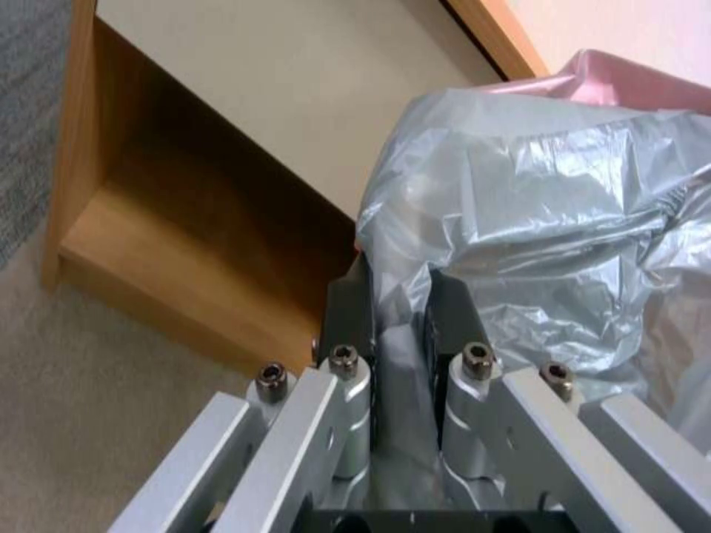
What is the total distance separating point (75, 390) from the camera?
0.375 m

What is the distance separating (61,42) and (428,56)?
61.2 cm

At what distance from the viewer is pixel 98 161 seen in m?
0.375

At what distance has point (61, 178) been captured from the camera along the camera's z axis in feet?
1.040

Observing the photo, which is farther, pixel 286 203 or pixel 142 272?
pixel 286 203

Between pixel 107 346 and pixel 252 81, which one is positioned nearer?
pixel 252 81

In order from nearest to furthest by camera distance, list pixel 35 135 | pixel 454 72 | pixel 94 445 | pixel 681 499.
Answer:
pixel 681 499 → pixel 454 72 → pixel 94 445 → pixel 35 135

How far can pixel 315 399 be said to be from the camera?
0.078 metres

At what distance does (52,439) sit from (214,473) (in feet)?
1.290

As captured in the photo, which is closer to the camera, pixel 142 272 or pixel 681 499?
pixel 681 499

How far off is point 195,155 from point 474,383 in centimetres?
53.3

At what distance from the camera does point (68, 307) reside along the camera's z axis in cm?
40.3

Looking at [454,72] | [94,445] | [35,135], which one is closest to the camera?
[454,72]

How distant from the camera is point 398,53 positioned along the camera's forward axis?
0.785 ft

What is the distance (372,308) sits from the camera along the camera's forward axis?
0.110 m

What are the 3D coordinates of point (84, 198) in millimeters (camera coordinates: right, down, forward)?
(-285, -53, 377)

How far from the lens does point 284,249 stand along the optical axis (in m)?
0.560

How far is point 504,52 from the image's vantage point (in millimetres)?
224

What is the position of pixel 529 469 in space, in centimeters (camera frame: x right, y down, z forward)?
(3.5, 3.0, 7.1)

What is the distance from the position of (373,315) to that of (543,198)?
7.8 cm

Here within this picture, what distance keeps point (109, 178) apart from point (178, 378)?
0.645 feet

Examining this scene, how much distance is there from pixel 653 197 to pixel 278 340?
414 mm

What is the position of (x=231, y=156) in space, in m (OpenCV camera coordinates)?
(-0.197, -0.130, 0.575)
